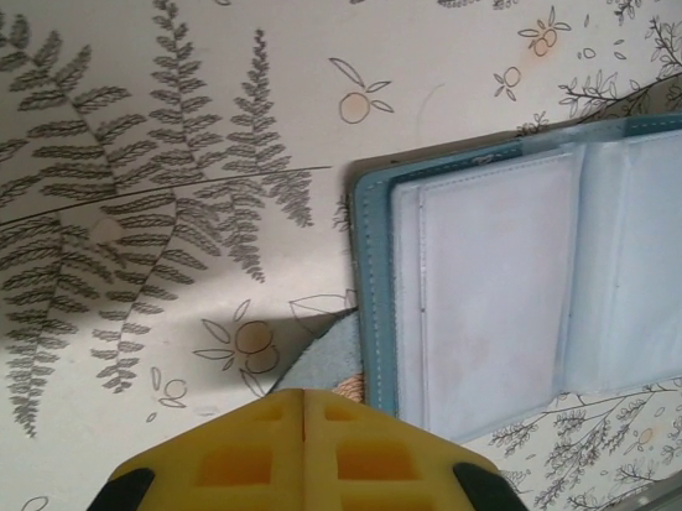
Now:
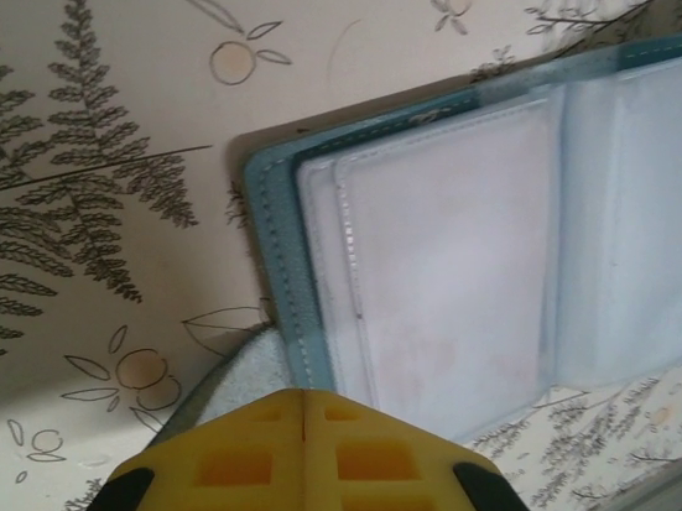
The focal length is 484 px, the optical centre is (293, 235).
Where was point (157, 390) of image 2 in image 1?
[261, 356]
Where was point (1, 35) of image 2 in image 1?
[209, 75]
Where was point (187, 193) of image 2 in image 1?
[309, 200]
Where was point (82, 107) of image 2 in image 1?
[250, 130]
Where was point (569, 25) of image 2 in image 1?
[589, 99]
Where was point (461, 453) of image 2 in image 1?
on the gripper
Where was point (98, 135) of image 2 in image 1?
[257, 151]
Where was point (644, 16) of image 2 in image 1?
[644, 97]
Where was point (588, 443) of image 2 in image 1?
[585, 453]
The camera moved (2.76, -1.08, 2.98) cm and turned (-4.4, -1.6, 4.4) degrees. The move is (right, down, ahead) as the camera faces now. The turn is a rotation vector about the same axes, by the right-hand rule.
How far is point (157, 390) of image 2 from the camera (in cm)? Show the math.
Same point in image 1: (261, 356)
Lens distortion: small
Without the rotation = (261, 356) rotated by (4.4, 1.6, -4.4) degrees = (283, 319)
Disparity in x = 283 - 157 = 126 px
Pixels from centre = 283 - 293 = -10 px
Depth = (focal length * move right - pixels from centre * move ahead) / disparity = (484 * 2.76 - (-10) * 2.98) / 126 = (1335.84 - (-29.8)) / 126 = 1365.64 / 126 = 10.8 cm
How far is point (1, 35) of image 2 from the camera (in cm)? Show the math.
Same point in image 1: (209, 75)
Lens distortion: small
Without the rotation = (209, 75) rotated by (4.4, 1.6, -4.4) degrees = (207, 40)
Disparity in x = 207 - 1 = 206 px
Pixels from centre = 207 - 293 = -86 px
Depth = (focal length * move right - pixels from centre * move ahead) / disparity = (484 * 2.76 - (-86) * 2.98) / 206 = (1335.84 - (-256.28)) / 206 = 1592.12 / 206 = 7.7 cm
